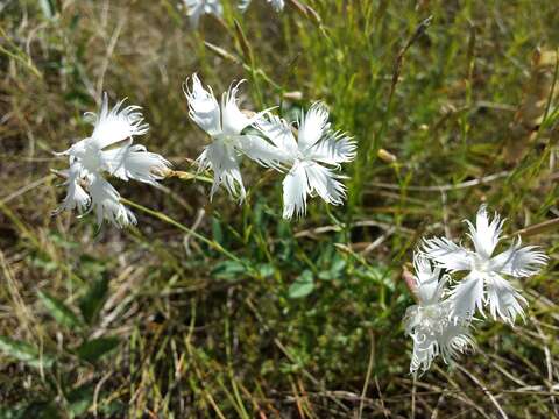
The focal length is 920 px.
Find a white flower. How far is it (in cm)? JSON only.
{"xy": [110, 162], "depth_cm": 24.9}
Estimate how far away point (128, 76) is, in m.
0.451
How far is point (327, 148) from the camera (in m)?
0.262
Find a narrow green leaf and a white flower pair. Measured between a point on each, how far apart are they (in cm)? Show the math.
Narrow green leaf: at (94, 299), depth ~ 34.3 cm
White flower pair: at (271, 149), depth ~ 25.2 cm
Offset in the image plane ~ 8.3 cm
Depth offset = 34.3 - 25.2 = 9.1 cm
Distance = sqrt(offset in the image plane**2 + depth offset**2) = sqrt(8.3**2 + 9.1**2) = 12.3 cm
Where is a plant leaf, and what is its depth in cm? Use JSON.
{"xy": [228, 270], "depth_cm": 32.3}
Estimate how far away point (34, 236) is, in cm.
39.1
